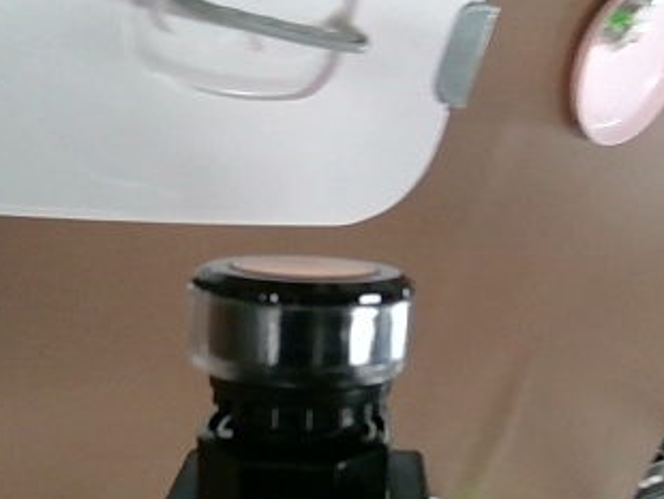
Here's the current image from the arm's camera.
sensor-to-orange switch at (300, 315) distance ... 12.1 cm
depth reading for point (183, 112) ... 39.6 cm
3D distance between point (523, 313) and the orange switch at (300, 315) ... 88.6 cm
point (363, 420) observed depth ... 12.9 cm
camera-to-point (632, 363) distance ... 122.9 cm
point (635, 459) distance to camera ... 141.1 cm
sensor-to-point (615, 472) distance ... 137.9 cm
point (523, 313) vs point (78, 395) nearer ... point (78, 395)
